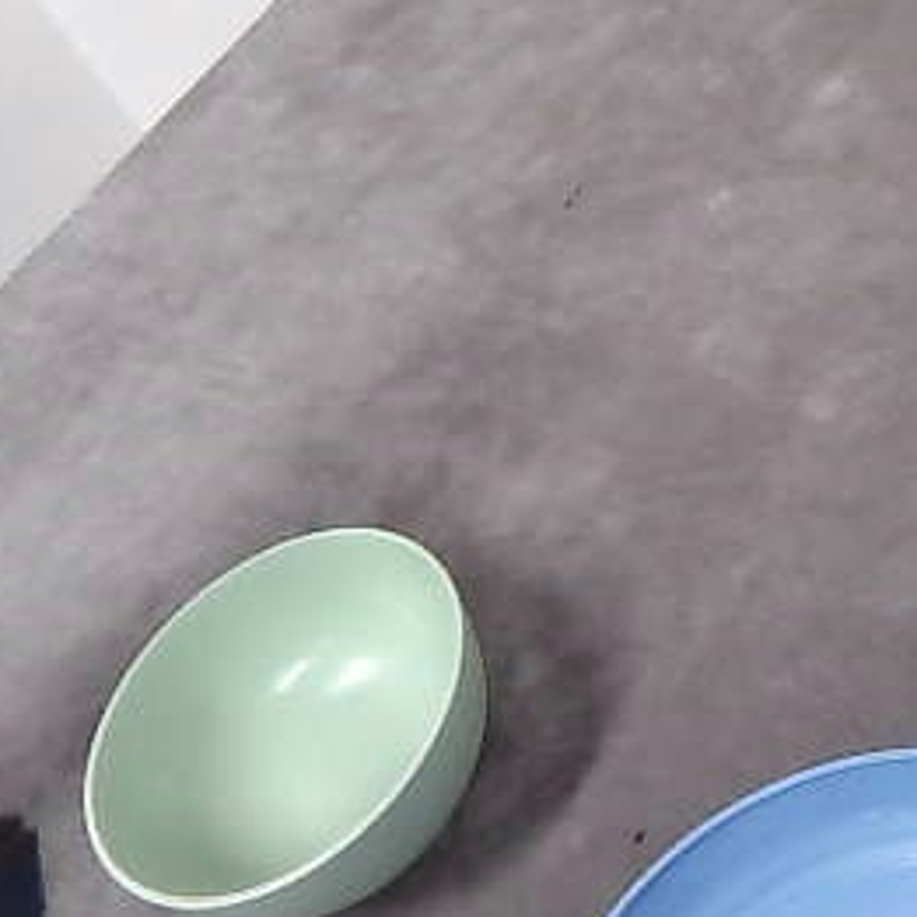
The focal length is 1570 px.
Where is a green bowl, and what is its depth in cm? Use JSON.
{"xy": [292, 733], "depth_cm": 55.9}
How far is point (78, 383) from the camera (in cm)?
76.7
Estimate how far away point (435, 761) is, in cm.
45.8
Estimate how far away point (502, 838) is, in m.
0.49
